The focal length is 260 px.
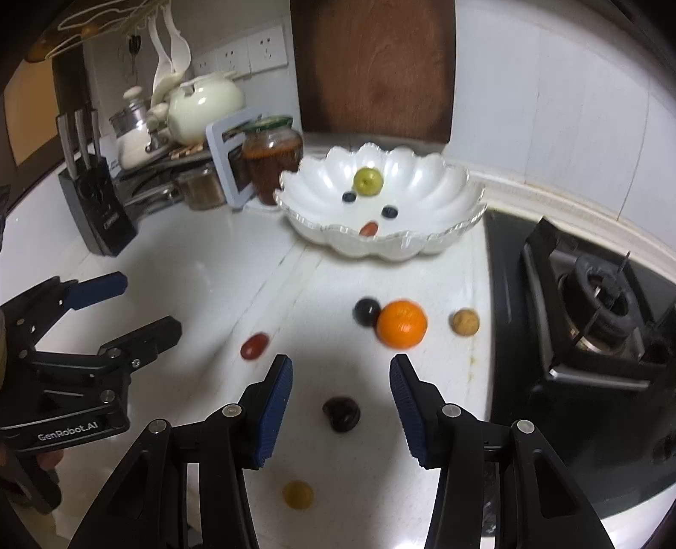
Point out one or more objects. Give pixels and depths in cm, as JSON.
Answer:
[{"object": "tan fruit", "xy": [464, 322], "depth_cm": 21.6}, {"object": "dark fruit", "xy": [341, 413], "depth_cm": 17.0}, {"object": "red grape tomato", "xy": [254, 346], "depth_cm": 22.5}, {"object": "white scalloped bowl", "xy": [435, 196], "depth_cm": 38.8}, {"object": "small red fruit", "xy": [368, 228], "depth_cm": 32.6}, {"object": "yellow fruit", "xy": [298, 495], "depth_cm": 12.9}]

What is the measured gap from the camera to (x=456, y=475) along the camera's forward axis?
45 millimetres

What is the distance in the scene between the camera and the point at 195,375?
21.9 centimetres

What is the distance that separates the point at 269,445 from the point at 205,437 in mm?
21

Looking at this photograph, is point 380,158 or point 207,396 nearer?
point 207,396

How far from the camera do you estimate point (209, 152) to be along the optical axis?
35.4 centimetres

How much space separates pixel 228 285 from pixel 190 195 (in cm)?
26.6

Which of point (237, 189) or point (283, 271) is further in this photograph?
point (237, 189)

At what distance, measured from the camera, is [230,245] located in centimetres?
36.8

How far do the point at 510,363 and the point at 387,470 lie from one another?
145mm

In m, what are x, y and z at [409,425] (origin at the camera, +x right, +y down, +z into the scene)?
(0.025, 0.053, 0.080)

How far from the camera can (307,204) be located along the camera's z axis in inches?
14.89

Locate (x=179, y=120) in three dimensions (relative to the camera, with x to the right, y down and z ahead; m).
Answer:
(-0.278, -0.277, 0.343)

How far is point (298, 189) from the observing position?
0.376m

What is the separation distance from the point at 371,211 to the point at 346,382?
0.256 meters

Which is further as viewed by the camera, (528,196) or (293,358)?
(528,196)

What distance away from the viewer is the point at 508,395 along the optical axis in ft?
0.569

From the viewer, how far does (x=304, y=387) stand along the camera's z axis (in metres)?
0.207
